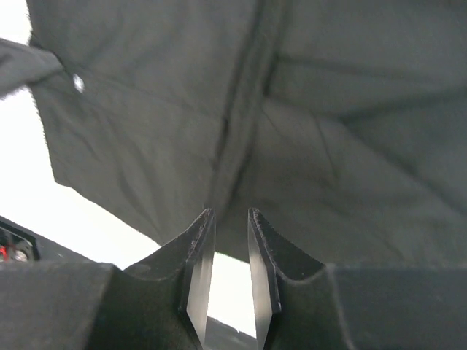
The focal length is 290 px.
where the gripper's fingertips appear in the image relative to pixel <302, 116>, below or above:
below
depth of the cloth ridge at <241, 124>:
0.213 m
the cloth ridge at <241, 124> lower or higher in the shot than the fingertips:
higher
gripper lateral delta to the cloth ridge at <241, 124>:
right: 0.006 m
